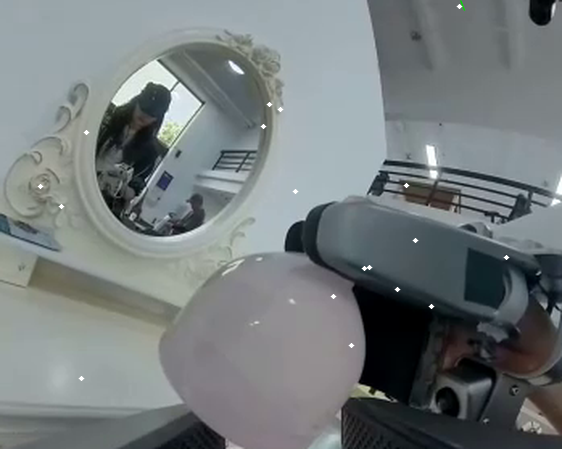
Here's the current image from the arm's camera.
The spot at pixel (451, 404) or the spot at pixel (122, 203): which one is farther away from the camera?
The spot at pixel (122, 203)
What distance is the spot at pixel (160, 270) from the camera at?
63.9 cm
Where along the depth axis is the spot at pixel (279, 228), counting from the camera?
92.4 cm
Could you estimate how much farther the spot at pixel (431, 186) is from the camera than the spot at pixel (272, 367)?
307.1 cm
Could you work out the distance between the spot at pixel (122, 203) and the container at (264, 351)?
65.6 cm
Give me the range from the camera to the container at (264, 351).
6.7 cm
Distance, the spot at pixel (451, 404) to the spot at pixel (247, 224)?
76.2 cm
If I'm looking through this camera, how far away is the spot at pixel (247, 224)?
81.2 cm
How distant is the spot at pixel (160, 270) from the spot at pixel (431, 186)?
358.5 cm
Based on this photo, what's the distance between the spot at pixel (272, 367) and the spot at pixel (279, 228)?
85.9 cm
